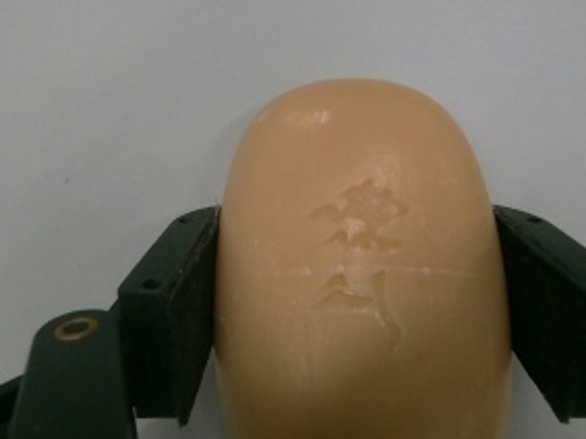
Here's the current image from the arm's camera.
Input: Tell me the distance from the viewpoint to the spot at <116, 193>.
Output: Roughly 11.5 centimeters.
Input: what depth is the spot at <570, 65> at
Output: Roughly 12.1 centimeters.
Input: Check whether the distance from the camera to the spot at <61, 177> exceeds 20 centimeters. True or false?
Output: False.
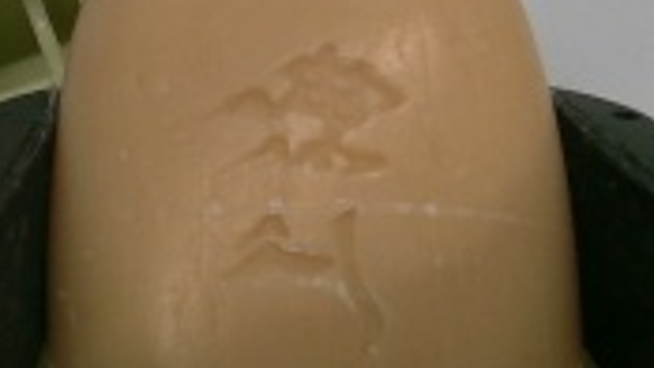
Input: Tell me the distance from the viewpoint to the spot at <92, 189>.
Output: Roughly 7.9 centimeters.
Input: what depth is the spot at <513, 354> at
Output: Roughly 8.0 centimeters.
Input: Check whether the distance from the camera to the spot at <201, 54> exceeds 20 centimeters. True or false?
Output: False.
